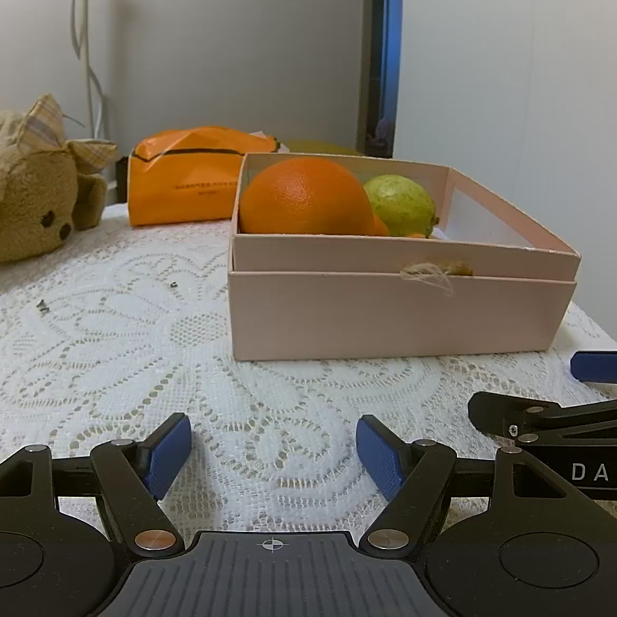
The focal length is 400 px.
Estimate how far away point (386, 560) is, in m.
0.06
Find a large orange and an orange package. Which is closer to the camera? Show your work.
Large orange: pixel (306, 194), depth ≈ 17.6 cm
Orange package: pixel (183, 175), depth ≈ 33.4 cm
Compare the depths: 17.6 < 33.4
Answer: large orange
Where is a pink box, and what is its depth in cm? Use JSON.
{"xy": [303, 297], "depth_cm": 17.9}
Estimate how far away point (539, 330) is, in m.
0.20
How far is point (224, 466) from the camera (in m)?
0.15
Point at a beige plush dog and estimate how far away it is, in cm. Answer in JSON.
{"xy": [16, 206], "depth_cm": 25.9}
